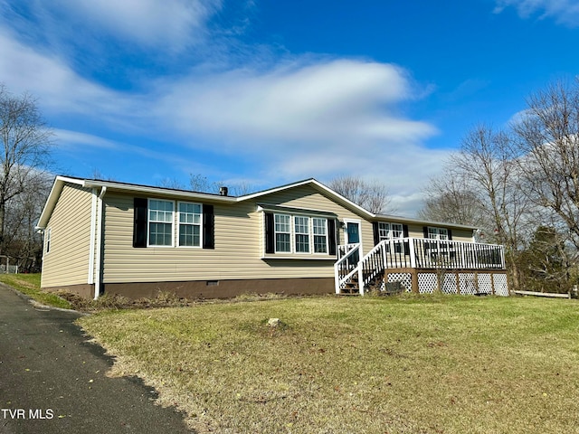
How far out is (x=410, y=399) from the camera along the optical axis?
4199 millimetres

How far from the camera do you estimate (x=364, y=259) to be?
14.1 m

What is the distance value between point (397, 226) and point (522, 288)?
11218mm

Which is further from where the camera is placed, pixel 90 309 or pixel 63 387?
pixel 90 309

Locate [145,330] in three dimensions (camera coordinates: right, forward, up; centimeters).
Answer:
(-252, 717, -198)

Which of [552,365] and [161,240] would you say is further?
[161,240]

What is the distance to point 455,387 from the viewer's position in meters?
4.54

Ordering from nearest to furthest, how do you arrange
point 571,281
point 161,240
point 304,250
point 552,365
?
point 552,365 → point 161,240 → point 304,250 → point 571,281

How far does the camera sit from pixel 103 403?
161 inches

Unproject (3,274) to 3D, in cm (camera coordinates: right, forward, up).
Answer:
(-1847, 2653, -371)

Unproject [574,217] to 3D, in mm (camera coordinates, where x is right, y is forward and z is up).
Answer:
(14056, 20250, -22)

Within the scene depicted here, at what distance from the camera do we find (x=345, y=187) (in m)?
39.8

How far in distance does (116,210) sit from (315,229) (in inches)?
290

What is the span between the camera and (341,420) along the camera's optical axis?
3725 millimetres

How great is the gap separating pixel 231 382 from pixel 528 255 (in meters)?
25.4

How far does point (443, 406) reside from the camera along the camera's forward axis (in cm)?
401

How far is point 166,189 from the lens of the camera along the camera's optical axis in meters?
12.2

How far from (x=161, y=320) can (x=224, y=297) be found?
533 centimetres

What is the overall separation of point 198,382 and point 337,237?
12.4 metres

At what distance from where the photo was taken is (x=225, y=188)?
587 inches

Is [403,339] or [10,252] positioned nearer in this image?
[403,339]

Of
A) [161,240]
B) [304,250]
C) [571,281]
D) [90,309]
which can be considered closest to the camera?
[90,309]

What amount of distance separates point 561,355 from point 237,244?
9.87 metres
